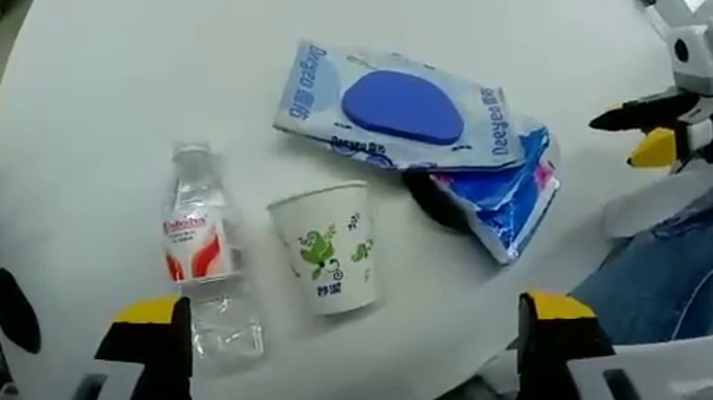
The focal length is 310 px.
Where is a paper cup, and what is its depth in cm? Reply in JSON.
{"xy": [323, 225], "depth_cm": 18.5}
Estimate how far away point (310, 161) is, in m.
0.263
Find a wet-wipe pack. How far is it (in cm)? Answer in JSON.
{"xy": [381, 109], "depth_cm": 25.8}
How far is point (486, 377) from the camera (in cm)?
21.0
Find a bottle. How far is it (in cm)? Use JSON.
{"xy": [205, 258], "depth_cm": 17.0}
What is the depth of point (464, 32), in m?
0.355
